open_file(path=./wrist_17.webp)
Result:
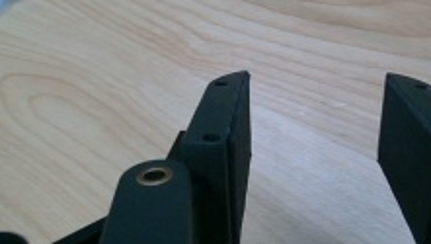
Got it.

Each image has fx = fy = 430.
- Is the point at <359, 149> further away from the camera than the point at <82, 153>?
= no
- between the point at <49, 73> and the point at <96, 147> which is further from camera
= point at <49, 73>
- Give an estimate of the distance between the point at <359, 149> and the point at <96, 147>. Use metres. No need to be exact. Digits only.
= 0.10
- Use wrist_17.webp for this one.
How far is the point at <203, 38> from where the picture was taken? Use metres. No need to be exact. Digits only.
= 0.19
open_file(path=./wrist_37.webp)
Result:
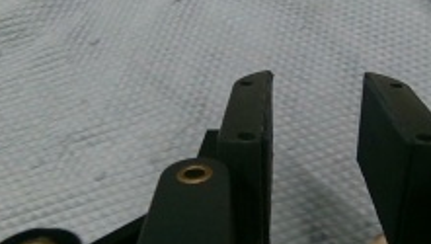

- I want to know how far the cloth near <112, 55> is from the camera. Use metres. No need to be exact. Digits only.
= 0.17
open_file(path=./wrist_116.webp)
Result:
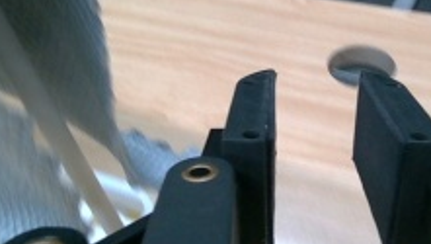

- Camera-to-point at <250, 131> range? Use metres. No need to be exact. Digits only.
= 0.08
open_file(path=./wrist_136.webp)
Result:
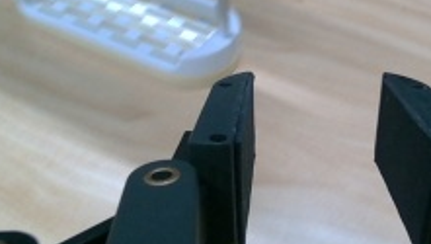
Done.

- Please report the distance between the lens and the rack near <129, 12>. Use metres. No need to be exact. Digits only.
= 0.31
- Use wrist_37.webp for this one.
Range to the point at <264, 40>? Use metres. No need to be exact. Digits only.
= 0.16
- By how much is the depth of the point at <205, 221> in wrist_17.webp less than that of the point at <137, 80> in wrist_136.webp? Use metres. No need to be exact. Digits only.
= 0.20
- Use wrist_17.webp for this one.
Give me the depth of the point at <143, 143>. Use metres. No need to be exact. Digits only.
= 0.17
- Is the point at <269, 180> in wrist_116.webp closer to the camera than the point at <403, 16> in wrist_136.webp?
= yes
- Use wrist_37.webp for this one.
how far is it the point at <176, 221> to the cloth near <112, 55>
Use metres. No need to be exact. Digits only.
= 0.12
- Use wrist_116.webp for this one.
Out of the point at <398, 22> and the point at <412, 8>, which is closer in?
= point at <398, 22>
